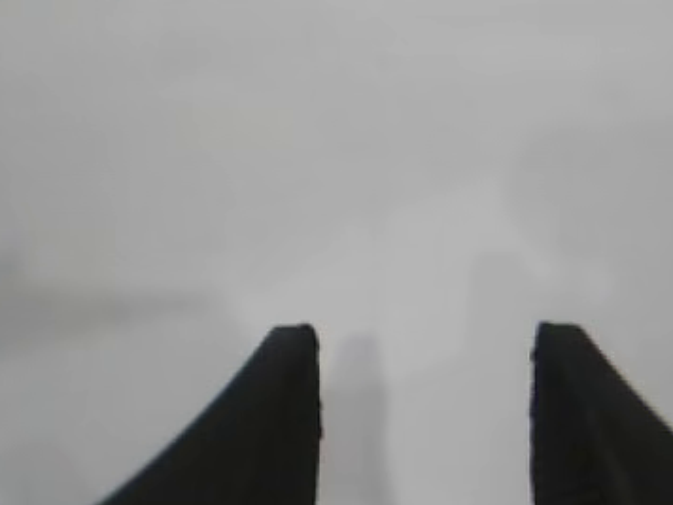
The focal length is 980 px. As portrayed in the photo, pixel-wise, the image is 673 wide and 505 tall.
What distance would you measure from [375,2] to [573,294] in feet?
0.314

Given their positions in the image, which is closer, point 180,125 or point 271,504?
point 271,504

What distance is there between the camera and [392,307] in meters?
0.247

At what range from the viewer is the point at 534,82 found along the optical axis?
265 millimetres

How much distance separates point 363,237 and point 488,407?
0.173 feet

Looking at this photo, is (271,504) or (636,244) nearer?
(271,504)

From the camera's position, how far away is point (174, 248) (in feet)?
0.803

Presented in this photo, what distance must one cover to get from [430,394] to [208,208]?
7.2cm

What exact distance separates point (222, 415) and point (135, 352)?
14.4 cm

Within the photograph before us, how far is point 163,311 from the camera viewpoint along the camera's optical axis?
241 mm

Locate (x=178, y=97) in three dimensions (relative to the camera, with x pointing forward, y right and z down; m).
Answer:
(0.253, -0.040, -0.040)

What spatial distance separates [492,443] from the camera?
0.242 metres

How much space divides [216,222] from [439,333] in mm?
62

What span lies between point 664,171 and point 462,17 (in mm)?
71

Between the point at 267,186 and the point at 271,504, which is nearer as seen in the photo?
the point at 271,504

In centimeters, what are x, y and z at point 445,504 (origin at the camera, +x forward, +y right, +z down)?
(23.8, 2.6, 6.0)

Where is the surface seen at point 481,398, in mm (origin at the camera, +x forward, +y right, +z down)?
(244, 36, 36)

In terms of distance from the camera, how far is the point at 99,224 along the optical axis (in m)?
0.244

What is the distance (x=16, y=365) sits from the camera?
0.235m

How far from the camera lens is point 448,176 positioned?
0.256 m

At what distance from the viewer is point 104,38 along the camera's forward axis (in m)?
0.255
